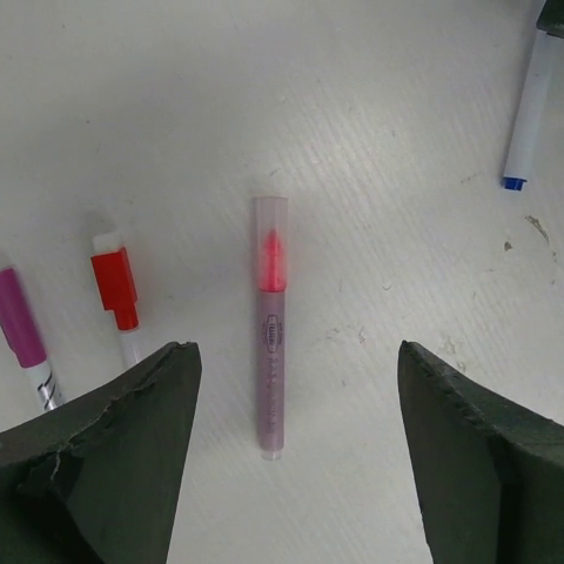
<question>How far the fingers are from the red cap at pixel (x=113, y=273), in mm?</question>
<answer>96 mm</answer>
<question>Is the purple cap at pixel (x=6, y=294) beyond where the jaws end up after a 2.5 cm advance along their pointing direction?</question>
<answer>yes</answer>
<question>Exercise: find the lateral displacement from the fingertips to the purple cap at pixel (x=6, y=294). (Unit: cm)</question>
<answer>left by 11.9 cm</answer>
